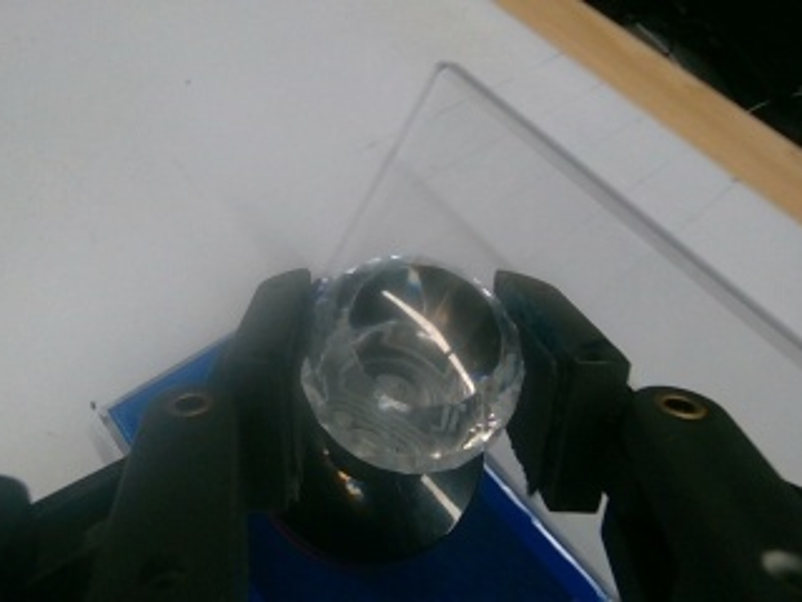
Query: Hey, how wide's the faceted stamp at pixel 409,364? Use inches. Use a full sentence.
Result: The span of the faceted stamp at pixel 409,364 from edge to edge is 1.3 in.
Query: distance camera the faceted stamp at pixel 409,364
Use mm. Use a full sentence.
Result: From the viewpoint of this photo, the faceted stamp at pixel 409,364 is 87 mm away.
